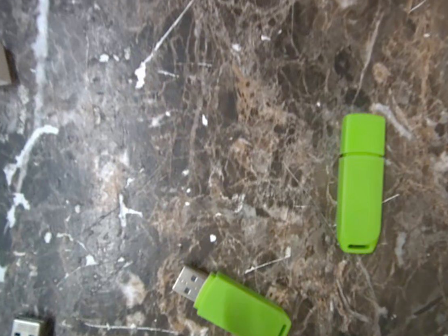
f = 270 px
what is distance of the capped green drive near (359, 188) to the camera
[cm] Approximately 12.2 cm
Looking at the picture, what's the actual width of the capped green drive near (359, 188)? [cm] Approximately 2.1 cm
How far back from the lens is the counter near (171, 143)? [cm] Approximately 12.5 cm
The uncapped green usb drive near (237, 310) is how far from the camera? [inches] Approximately 4.8 in
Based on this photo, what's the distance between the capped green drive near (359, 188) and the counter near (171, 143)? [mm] Approximately 88 mm
